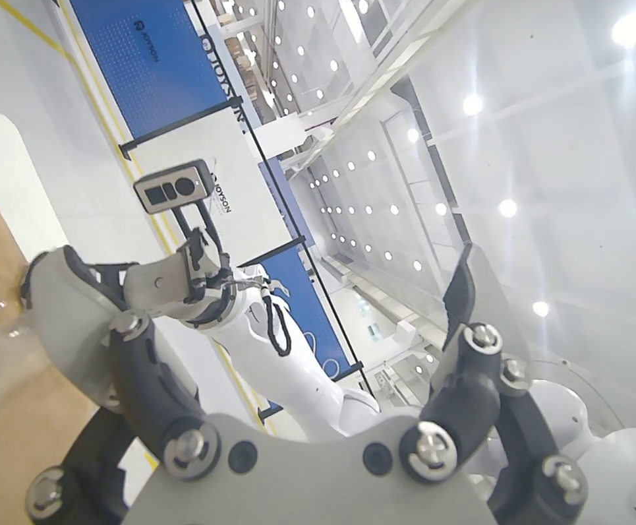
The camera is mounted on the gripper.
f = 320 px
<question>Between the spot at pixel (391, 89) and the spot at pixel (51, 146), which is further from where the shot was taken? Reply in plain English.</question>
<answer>That would be the spot at pixel (391, 89).</answer>
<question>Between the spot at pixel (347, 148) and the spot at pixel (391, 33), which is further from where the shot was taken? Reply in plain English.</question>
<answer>That would be the spot at pixel (347, 148).</answer>
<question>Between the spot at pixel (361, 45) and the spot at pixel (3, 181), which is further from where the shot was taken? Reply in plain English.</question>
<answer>That would be the spot at pixel (361, 45).</answer>
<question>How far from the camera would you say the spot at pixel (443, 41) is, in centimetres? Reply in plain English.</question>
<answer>That's 418 centimeters.</answer>
